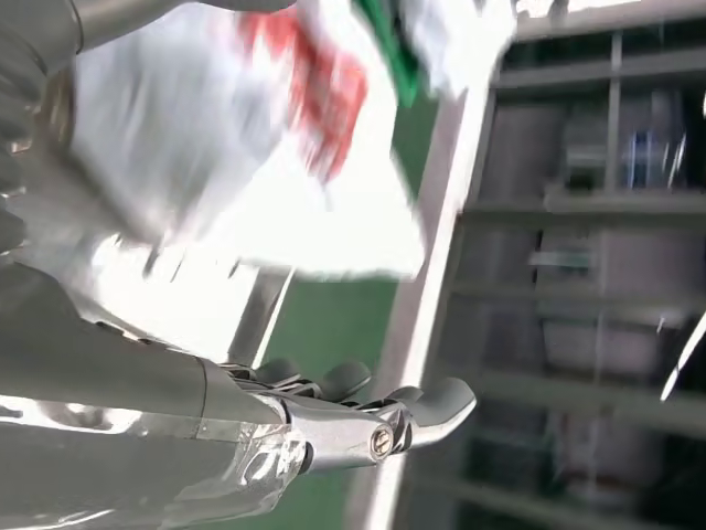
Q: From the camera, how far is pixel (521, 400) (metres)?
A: Looks like 2.37 m.
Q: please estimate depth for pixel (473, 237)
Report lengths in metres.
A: The depth is 2.89 m.
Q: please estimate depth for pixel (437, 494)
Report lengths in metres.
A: I'd estimate 2.38 m.
